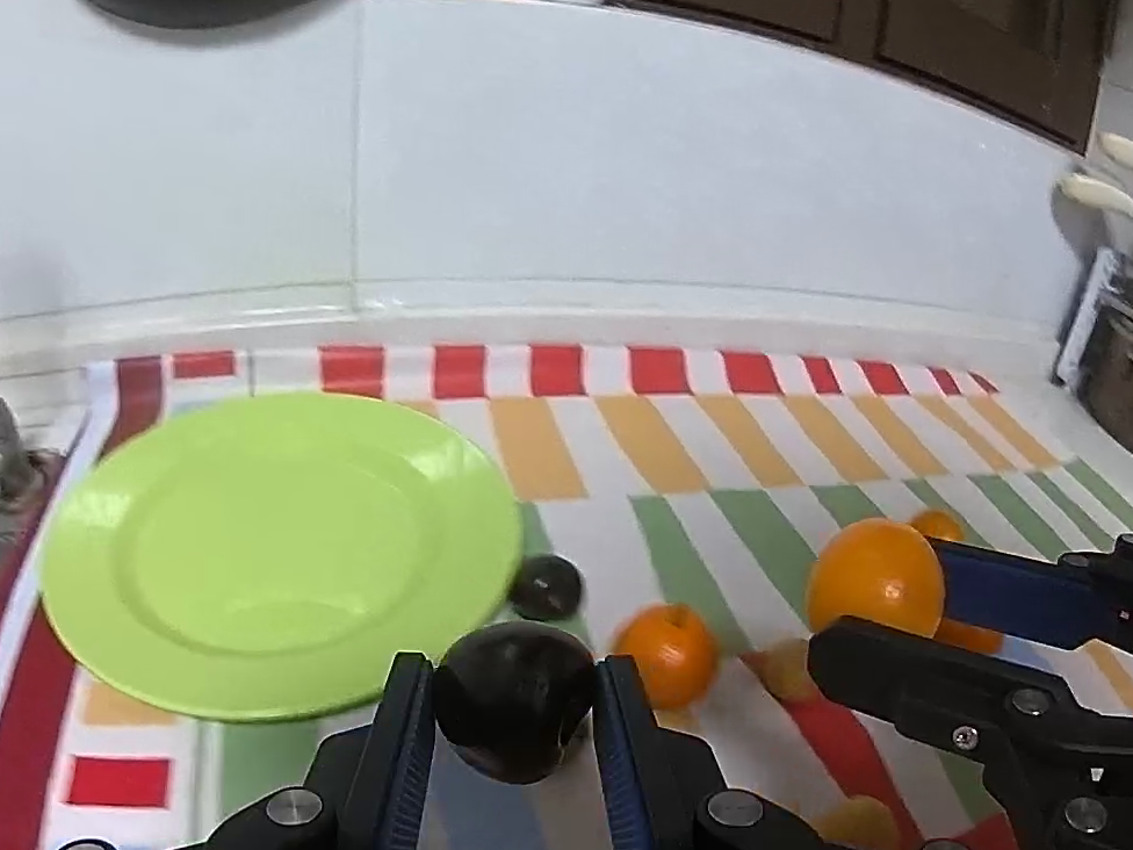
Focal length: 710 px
Query: From this view, does the dark fruit @ (511, 692) appear narrower than 0.04 m?
Result: yes
Query: To bring the orange fruit @ (879, 573) to the dark fruit @ (511, 692), should the robot move it toward the left or the right side of the image?
Result: left
